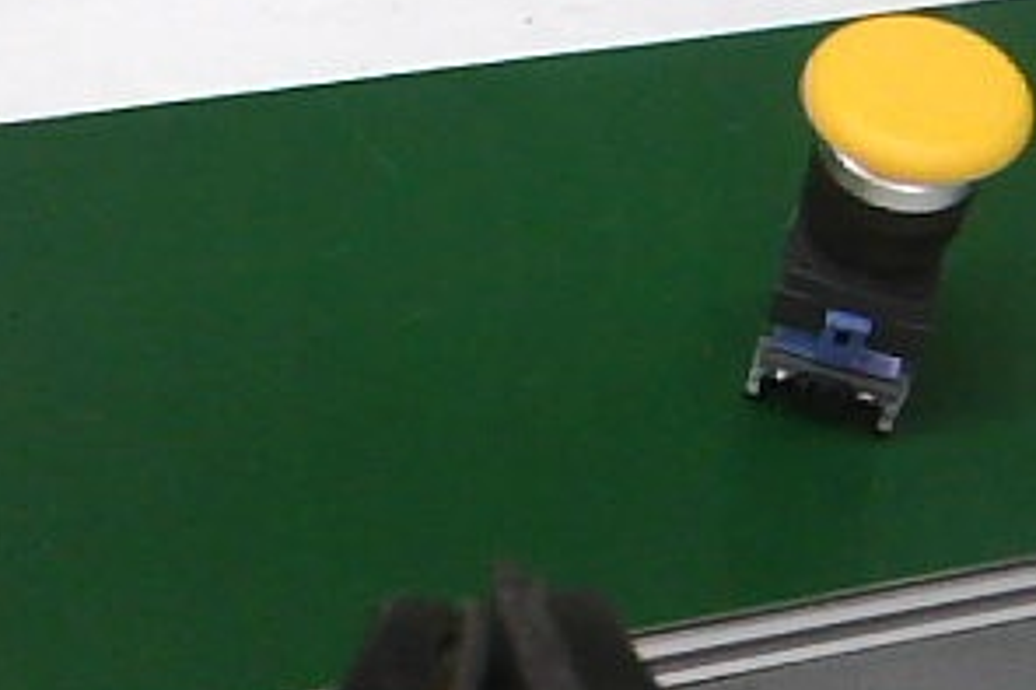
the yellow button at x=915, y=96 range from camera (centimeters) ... 27.6
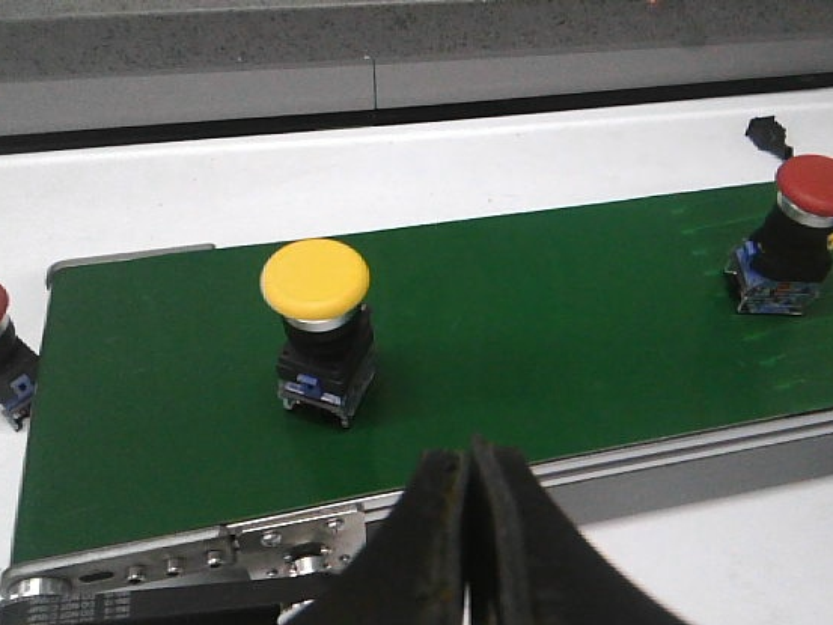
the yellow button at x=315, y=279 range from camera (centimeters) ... 25.7
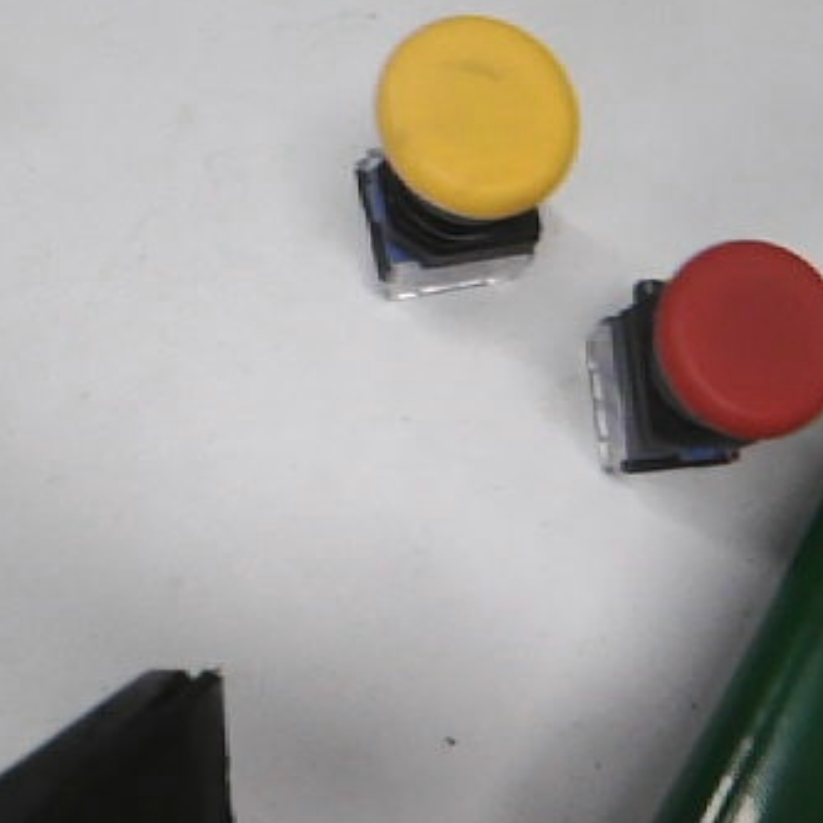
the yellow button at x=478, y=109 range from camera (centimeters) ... 22.6
